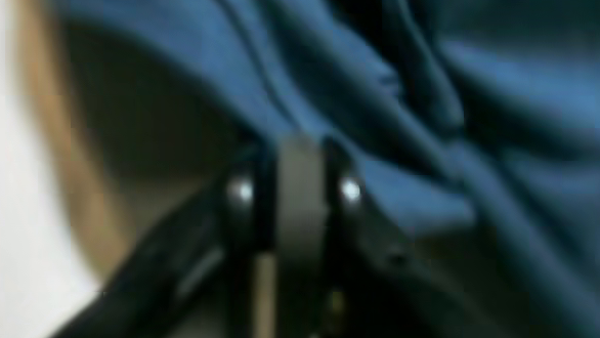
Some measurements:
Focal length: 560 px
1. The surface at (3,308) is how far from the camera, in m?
0.139
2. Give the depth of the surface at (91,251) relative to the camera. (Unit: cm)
15.1
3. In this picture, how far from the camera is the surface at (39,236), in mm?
150
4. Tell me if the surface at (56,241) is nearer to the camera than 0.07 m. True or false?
False.
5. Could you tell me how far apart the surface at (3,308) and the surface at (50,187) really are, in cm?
3.6
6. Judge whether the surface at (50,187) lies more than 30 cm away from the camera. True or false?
False.
